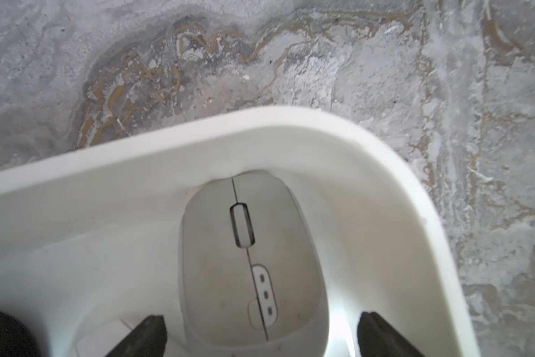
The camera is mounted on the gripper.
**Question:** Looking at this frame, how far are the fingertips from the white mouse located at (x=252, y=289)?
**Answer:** It's 1.4 cm.

